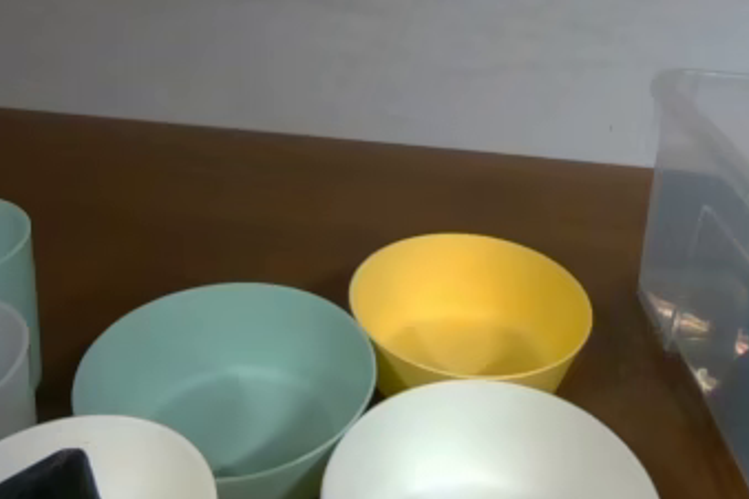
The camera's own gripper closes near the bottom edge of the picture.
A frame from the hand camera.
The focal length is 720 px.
The yellow bowl at 473,310 sideways from the fingers: how far? A rough figure will do. right: 1 centimetre
I'm aiming for the teal bowl at 237,363: left or right from here? left
how far forward along the gripper's axis is the teal bowl at 237,363 relative to the finger tips
A rough figure will do. 21 centimetres
